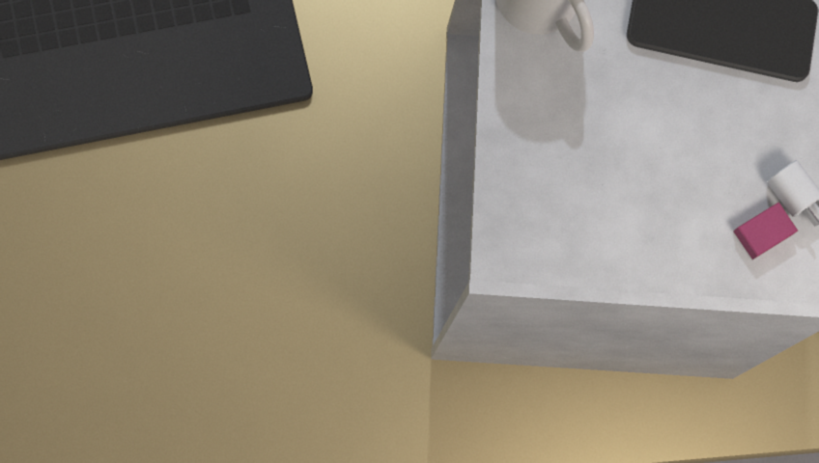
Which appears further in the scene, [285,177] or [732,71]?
[285,177]

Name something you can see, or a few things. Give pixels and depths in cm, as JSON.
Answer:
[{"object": "block", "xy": [765, 231], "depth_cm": 123.2}, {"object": "charger", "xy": [796, 190], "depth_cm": 123.1}]

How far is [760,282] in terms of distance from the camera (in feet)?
4.057

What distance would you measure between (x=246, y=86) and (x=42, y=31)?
0.676 feet

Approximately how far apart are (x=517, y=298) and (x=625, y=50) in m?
0.225

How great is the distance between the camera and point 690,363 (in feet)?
4.769

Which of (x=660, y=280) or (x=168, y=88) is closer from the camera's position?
(x=660, y=280)

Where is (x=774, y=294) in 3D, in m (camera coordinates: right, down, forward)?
(0.285, 0.050, 1.235)

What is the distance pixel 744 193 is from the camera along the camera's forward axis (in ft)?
4.114

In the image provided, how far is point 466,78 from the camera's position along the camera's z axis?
1.565 m

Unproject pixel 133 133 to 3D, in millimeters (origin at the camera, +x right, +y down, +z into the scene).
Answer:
(-267, -95, 1529)

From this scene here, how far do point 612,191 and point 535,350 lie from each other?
0.238 metres

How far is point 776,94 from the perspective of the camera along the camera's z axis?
1277 millimetres

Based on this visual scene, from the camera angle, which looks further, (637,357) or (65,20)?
(65,20)

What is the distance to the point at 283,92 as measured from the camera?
1544mm

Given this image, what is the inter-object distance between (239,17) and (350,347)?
0.346m

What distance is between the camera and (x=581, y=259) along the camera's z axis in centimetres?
122.9

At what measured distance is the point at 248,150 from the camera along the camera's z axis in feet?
5.048
